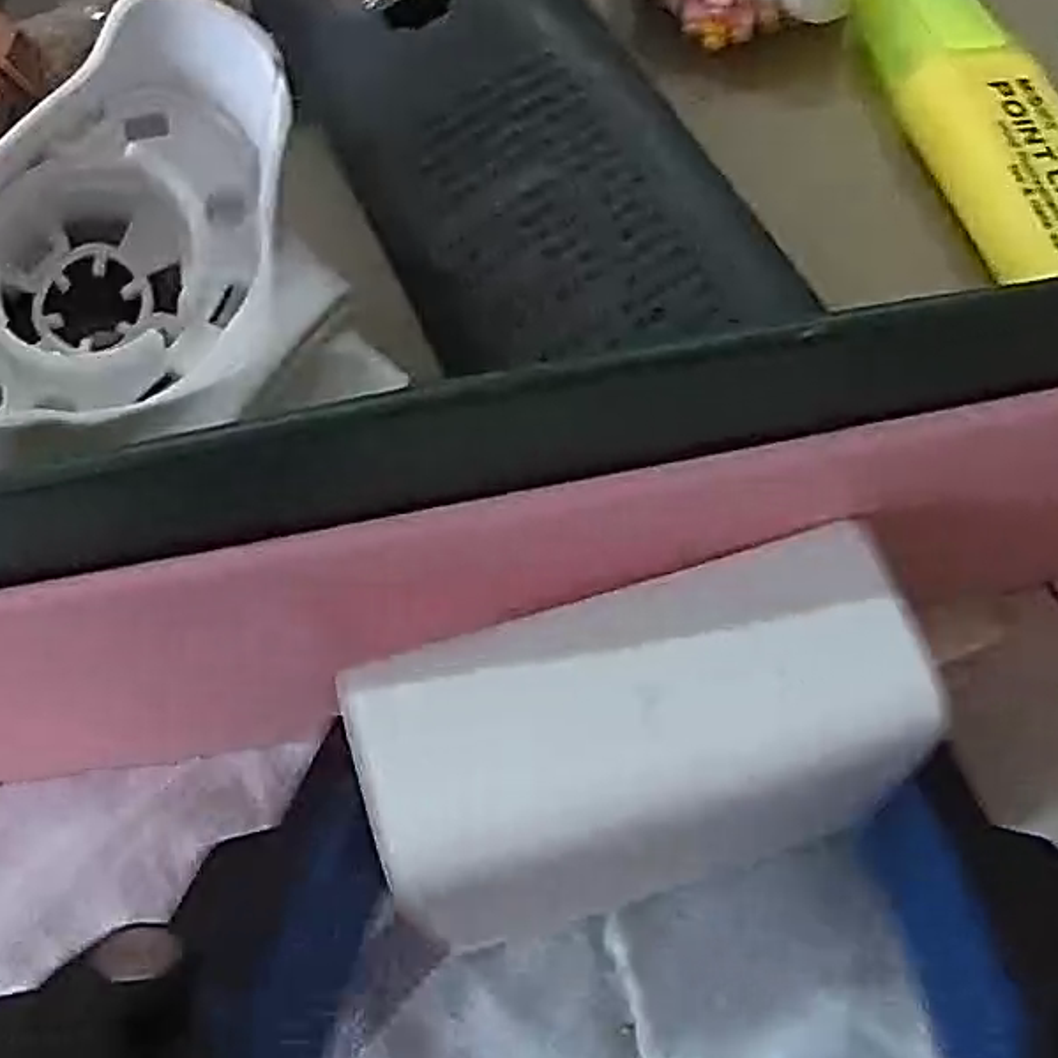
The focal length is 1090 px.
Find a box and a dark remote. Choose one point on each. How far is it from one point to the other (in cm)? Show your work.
Box: at (297, 617), depth ~ 9.2 cm
Dark remote: at (509, 149), depth ~ 13.6 cm
Gap in the image plane ~ 5.5 cm
Depth gap = 13.6 - 9.2 = 4.4 cm
Straight-line distance = sqrt(gap in the image plane**2 + depth gap**2) = sqrt(5.5**2 + 4.4**2) = 7.0 cm
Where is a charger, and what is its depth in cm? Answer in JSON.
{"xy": [650, 740], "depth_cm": 8.8}
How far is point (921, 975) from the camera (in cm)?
9.0
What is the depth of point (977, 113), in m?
0.150
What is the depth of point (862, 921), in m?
0.109
